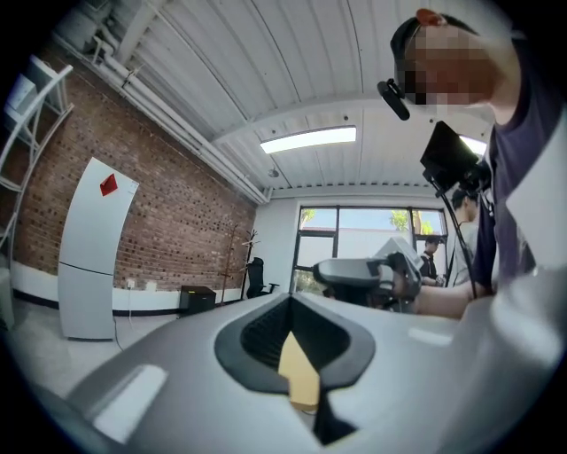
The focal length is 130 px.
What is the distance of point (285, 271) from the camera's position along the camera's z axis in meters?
2.820

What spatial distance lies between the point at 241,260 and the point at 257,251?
1.434 feet

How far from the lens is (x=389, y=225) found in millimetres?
2457

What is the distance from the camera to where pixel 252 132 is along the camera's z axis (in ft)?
5.864

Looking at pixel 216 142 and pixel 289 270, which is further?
pixel 289 270

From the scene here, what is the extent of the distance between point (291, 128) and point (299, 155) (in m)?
0.566

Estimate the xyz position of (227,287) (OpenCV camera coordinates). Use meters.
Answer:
(-1.307, 1.333, 2.581)

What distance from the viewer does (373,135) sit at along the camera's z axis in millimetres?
1485

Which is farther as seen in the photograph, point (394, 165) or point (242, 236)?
point (242, 236)

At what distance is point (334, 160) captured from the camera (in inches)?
84.80

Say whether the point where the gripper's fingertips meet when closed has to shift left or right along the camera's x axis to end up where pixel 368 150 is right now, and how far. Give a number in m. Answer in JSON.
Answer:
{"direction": "right", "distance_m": 1.257}

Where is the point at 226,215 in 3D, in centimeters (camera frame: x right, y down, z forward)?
(-126.9, -20.7, 260.3)

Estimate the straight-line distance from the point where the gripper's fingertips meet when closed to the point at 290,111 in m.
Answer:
1.795

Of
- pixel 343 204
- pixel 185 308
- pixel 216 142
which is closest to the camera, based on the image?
pixel 185 308

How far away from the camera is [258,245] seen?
3223 mm

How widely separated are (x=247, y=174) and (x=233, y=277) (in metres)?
2.322

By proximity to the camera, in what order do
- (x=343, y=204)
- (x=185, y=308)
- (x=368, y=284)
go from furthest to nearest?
1. (x=343, y=204)
2. (x=185, y=308)
3. (x=368, y=284)

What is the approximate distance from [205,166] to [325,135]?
6.731 ft

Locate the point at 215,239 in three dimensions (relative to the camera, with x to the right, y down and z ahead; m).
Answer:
(-1.380, 0.267, 2.362)

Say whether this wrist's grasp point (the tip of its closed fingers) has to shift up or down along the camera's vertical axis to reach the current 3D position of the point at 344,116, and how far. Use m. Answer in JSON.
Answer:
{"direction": "up", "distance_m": 1.451}

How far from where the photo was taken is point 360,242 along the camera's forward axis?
8.528 ft

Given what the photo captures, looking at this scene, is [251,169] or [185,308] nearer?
[185,308]

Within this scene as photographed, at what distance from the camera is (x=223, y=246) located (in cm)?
254.5

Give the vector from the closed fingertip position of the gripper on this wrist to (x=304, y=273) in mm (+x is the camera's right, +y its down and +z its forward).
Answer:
(355, 1008, 2753)

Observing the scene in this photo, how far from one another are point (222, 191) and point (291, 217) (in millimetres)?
1606

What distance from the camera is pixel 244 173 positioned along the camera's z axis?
107.30 inches

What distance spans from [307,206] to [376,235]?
1719 millimetres
